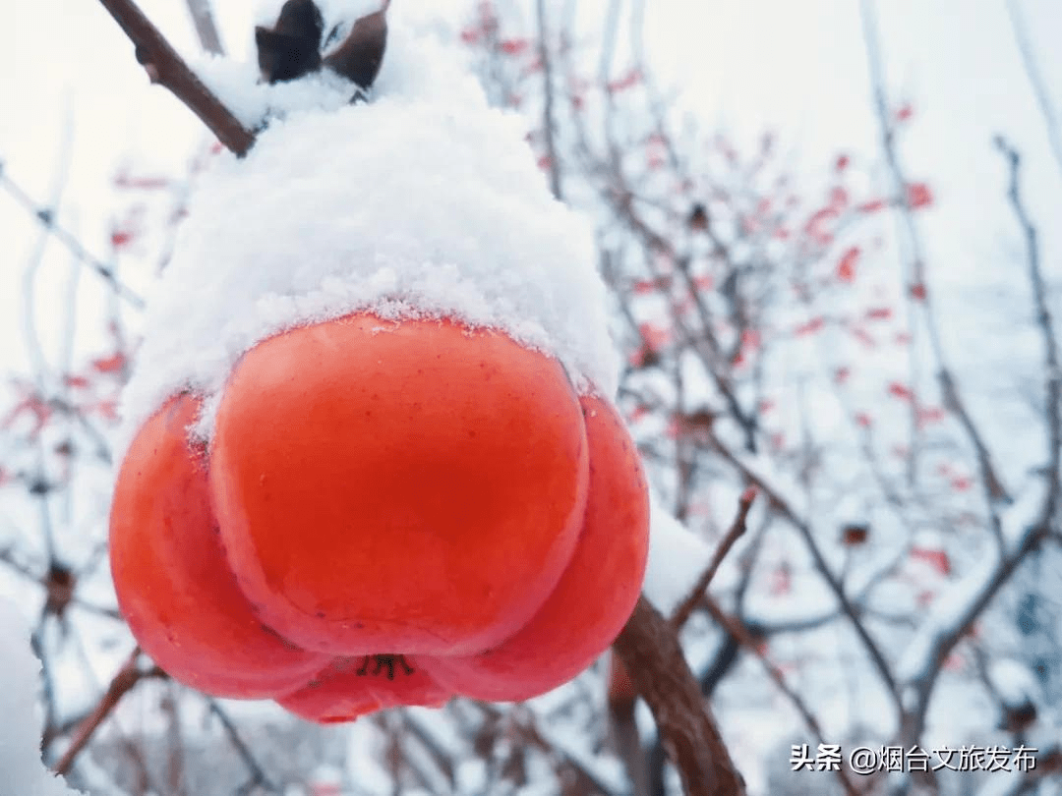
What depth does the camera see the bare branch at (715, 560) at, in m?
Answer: 0.196 meters.
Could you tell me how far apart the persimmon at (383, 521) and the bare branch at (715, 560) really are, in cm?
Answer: 8.5 centimeters.
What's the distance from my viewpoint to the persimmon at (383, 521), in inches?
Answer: 5.2 inches.
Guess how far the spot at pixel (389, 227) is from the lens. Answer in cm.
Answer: 14.9 centimeters.
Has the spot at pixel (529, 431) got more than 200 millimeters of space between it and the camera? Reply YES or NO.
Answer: NO.
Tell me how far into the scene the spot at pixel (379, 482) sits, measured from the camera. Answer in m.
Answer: 0.131 meters.
